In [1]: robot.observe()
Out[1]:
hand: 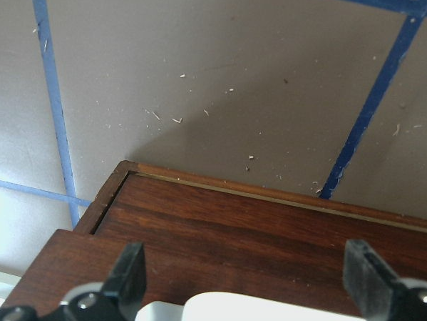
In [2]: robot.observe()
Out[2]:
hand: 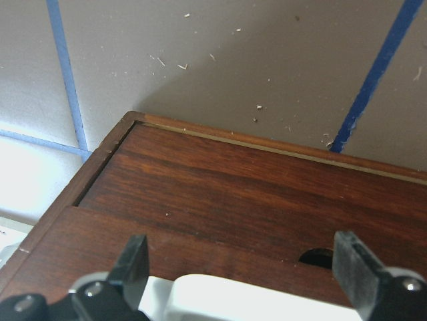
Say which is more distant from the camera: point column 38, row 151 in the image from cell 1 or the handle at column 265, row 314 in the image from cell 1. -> Point column 38, row 151 in the image from cell 1.
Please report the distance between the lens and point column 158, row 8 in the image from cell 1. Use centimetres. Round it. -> 22 centimetres.
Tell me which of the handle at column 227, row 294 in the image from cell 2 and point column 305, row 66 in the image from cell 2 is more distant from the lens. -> Point column 305, row 66 in the image from cell 2.
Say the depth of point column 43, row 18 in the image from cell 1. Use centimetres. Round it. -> 24 centimetres.
